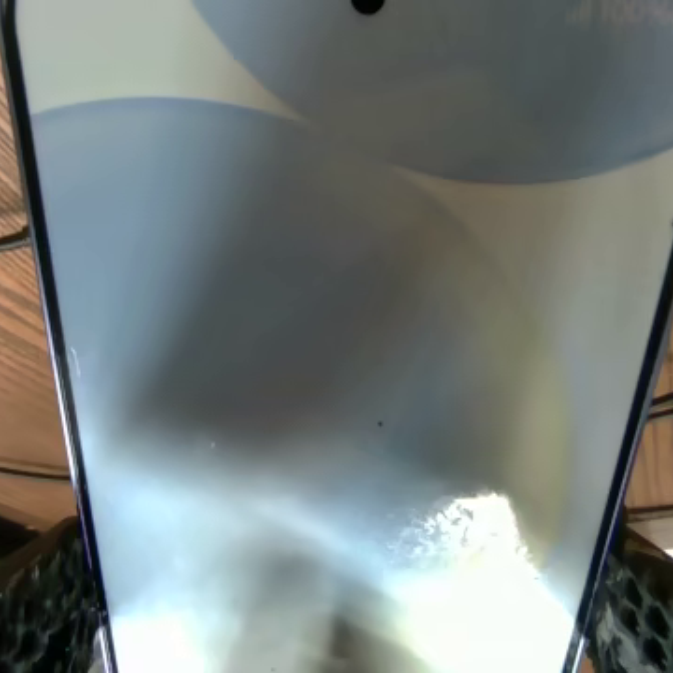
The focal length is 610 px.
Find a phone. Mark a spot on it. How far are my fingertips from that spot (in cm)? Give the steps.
Where the fingertips would meet: pixel (349, 553), depth ≈ 9.5 cm
Phone: pixel (354, 337), depth ≈ 7.5 cm
Forward = object depth - fingertip depth = 7.5 - 9.5 = -2.0 cm
Right of the fingertips ≈ 0.1 cm
Down from the fingertips ≈ -3.4 cm
Total distance = sqrt(forward^2 + right^2 + down^2) = sqrt((-2.0)^2 + 0.1^2 + (-3.4)^2) = 3.9 cm
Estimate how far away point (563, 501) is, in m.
0.082
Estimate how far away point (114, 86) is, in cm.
6.5
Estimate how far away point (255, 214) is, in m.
0.070
